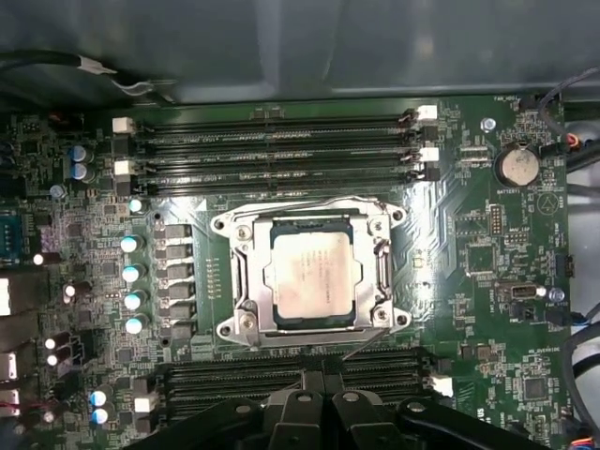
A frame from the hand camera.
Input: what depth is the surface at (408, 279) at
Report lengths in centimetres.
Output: 20.4 centimetres
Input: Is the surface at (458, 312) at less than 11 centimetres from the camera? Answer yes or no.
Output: No
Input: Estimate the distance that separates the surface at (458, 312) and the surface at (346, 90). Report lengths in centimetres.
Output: 13.5 centimetres
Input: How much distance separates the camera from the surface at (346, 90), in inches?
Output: 7.5 inches
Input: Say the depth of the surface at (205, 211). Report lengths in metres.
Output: 0.198 metres
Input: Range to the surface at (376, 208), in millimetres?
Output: 200 millimetres
